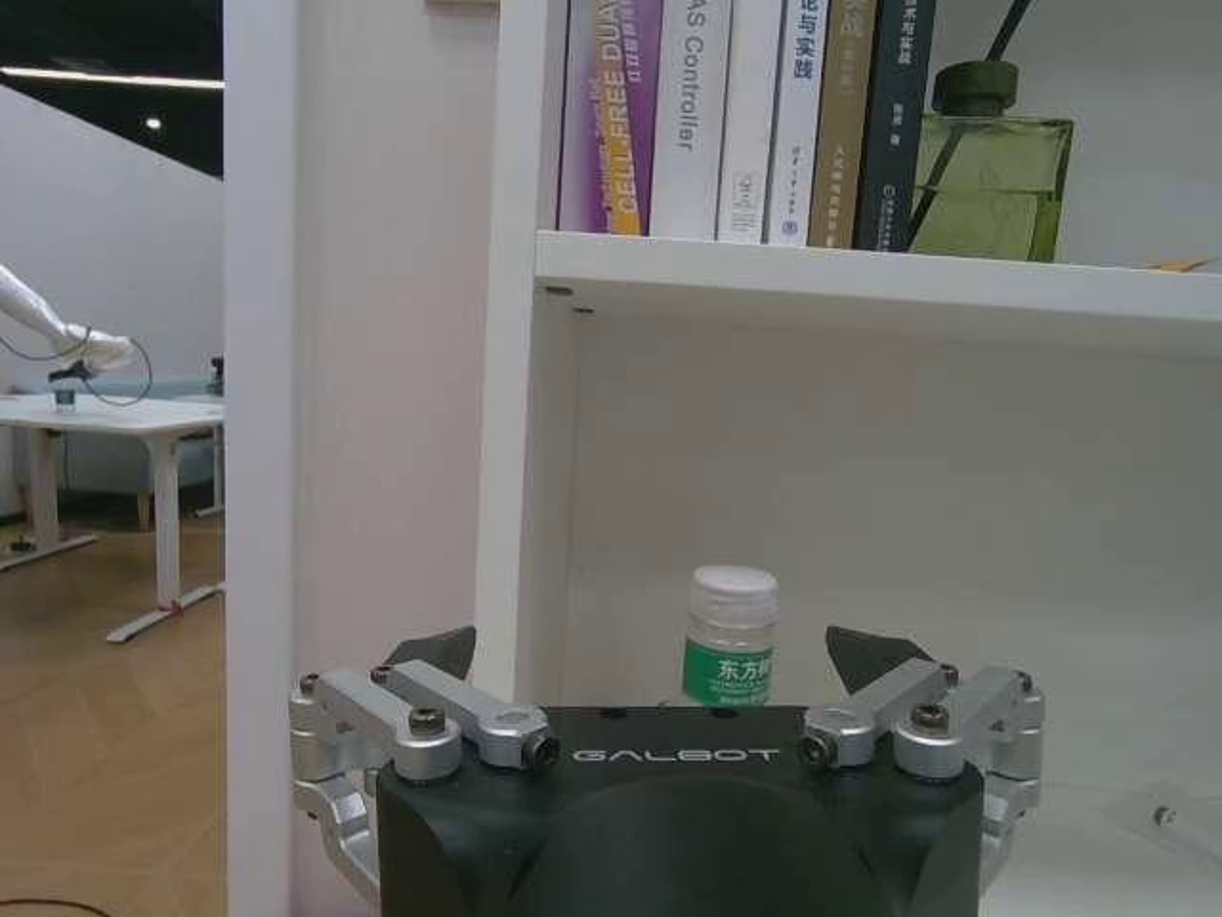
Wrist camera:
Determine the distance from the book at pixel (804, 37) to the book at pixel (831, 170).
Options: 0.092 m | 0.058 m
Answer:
0.058 m
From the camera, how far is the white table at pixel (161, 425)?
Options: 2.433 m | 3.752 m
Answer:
2.433 m
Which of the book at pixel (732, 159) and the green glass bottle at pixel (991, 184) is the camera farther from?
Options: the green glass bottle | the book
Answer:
the green glass bottle
